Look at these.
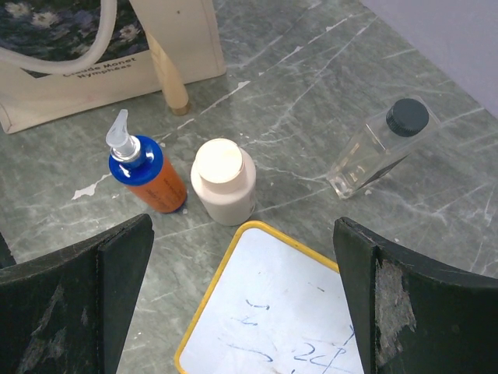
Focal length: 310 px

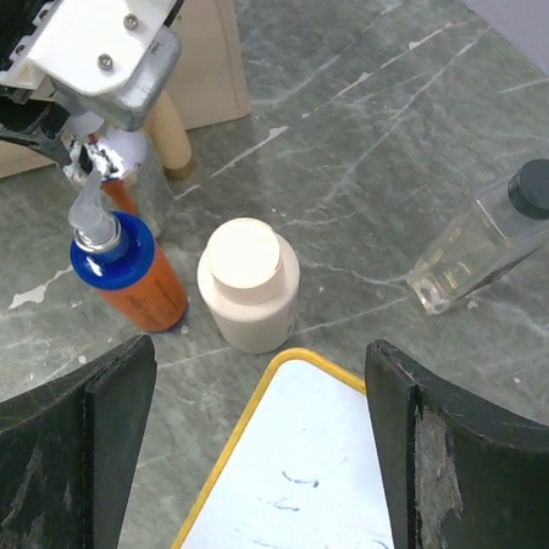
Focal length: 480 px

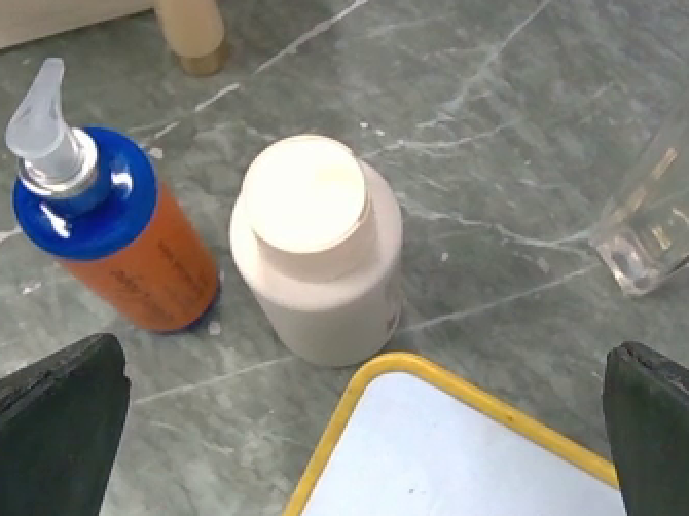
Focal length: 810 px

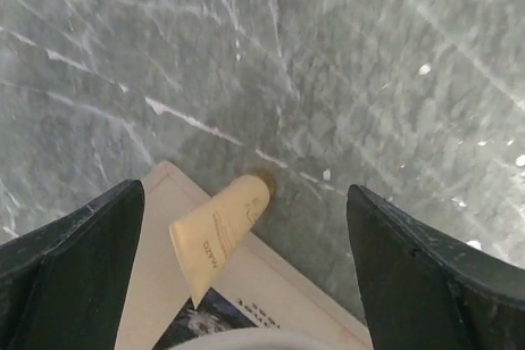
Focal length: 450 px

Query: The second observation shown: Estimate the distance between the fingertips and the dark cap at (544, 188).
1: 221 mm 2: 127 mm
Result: 1: 221 mm
